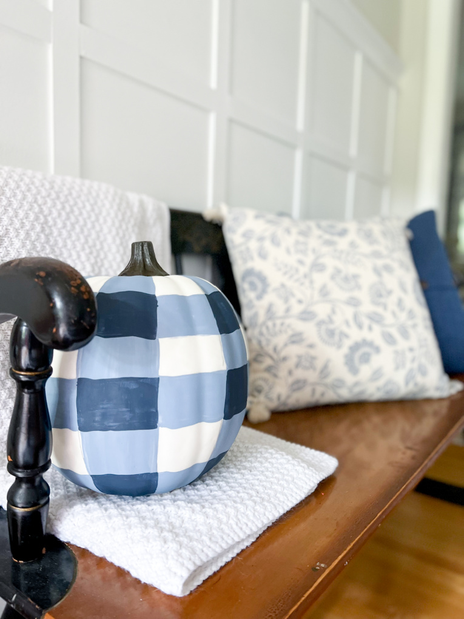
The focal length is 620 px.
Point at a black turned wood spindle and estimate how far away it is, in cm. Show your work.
Location: (29, 444)
Opposite edges: (27, 326), (27, 559)
Apparent size = 559 − 326 = 233 px
Real size ≈ 21.2 cm
Depth = focal length × real size / apparent size = 620 × 21.2 / 233 = 56.4 cm
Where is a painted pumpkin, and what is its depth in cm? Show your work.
Location: (148, 383)
Opposite edges: (107, 493), (189, 278)
Apparent size = √((189 − 107)² + (493 − 278)²) = 230 px
Real size ≈ 21.7 cm
Depth = focal length × real size / apparent size = 620 × 21.7 / 230 = 58.5 cm
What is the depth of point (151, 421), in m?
0.571
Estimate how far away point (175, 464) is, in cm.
59.0
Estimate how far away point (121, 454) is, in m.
0.574
